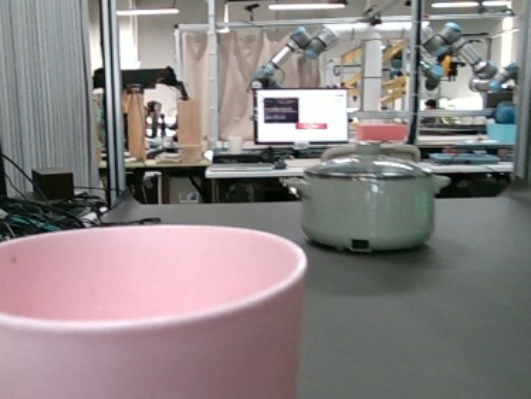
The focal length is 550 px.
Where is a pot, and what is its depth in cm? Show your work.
Position in the image: (369, 198)
Opposite edges: (302, 200), (436, 192)
Apparent size = √((436 - 302)² + (200 - 192)²) = 134 px
Actual size ≈ 23.4 cm
Depth = focal length · actual size / apparent size = 550 · 23.4 / 134 = 96.0 cm
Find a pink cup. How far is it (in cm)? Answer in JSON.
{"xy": [125, 357], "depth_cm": 8.0}
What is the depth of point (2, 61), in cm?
267.8
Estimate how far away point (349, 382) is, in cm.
51.3
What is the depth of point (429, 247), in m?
1.014
